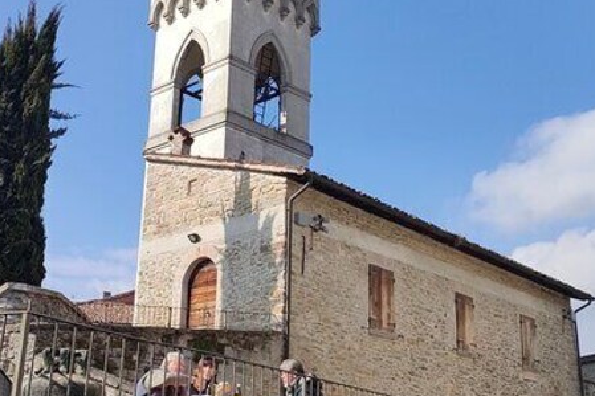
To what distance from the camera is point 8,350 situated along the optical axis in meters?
8.71

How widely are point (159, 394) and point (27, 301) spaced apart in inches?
231

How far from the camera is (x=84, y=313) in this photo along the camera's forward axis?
13229 millimetres

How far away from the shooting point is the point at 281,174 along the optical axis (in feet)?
41.2

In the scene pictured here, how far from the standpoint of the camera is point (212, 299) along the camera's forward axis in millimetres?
12967

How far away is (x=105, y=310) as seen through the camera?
47.5ft

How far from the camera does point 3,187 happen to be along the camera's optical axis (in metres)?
17.3

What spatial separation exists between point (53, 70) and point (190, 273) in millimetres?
9427

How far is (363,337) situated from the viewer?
42.2 feet

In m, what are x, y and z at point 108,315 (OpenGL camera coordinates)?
(-3.88, -2.41, -14.56)

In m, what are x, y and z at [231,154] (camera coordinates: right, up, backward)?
(-1.80, 1.18, -19.56)

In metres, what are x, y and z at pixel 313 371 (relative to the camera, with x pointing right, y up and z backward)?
(0.25, -2.80, -11.62)

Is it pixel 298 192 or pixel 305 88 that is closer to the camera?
pixel 298 192

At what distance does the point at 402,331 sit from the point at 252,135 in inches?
337

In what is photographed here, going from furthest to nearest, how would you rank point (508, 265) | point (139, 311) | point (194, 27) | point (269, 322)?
point (194, 27)
point (508, 265)
point (139, 311)
point (269, 322)

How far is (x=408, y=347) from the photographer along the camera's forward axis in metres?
13.8

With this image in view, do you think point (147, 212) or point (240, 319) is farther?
point (147, 212)

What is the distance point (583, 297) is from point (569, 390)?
263cm

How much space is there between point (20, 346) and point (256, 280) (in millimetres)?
9086

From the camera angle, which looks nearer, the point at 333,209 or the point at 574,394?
the point at 333,209

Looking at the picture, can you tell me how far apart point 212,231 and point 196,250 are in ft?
1.61

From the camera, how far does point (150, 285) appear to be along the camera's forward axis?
14.0 metres

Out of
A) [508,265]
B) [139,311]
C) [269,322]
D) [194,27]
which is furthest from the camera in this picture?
[194,27]
